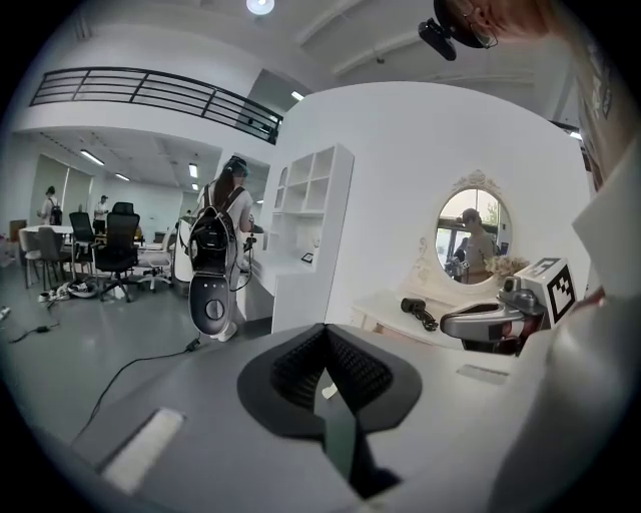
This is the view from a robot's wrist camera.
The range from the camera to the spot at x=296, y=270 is 1.19 metres.
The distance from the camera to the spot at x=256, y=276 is 1.21 metres.
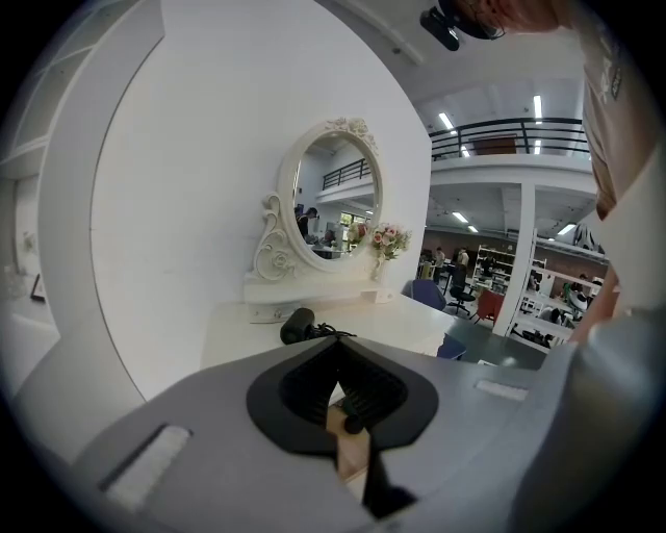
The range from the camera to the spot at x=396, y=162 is 0.84 metres.
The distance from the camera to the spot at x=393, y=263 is 1.04 metres.
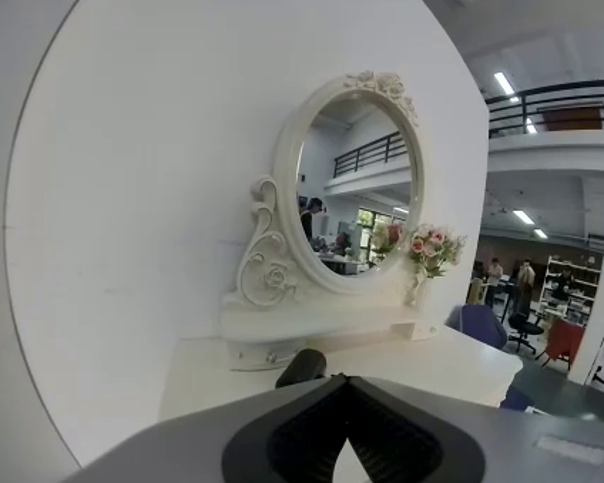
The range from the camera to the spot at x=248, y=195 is 0.54 metres.
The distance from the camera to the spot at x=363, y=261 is 0.69 metres.
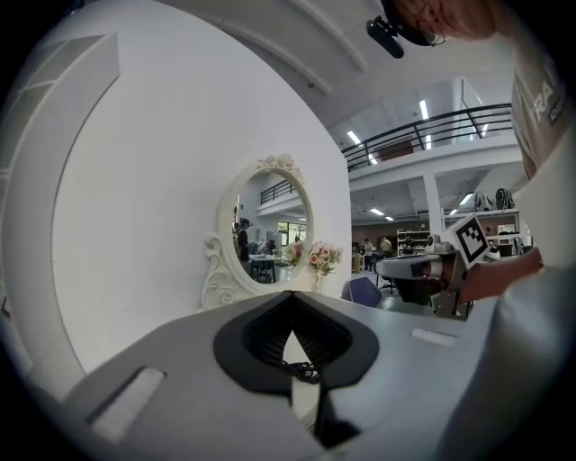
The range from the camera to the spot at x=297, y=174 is 0.71 metres.
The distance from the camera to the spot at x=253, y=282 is 0.54 metres.
